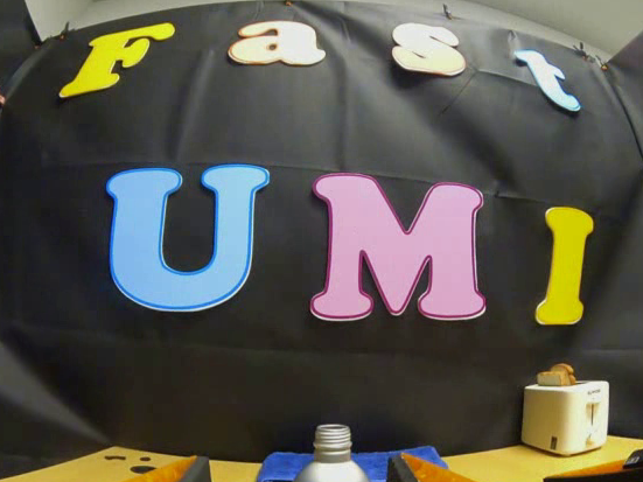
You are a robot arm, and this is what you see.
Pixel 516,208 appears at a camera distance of 72.5 cm.
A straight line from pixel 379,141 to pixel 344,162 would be 9.8 cm long.
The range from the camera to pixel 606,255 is 70.0 cm.
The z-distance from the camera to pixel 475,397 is 63.6 cm.
